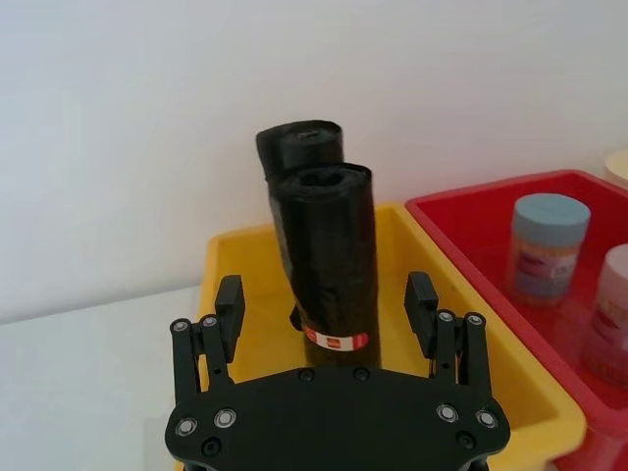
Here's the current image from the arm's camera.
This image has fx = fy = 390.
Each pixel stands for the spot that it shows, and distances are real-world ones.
point-to-point distance the spot at pixel (135,116)–the spot at pixel (411,53):
24.9 cm
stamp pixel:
Stamp not visible
the twin black roll near (303,146) distance to camera:
21.3 cm
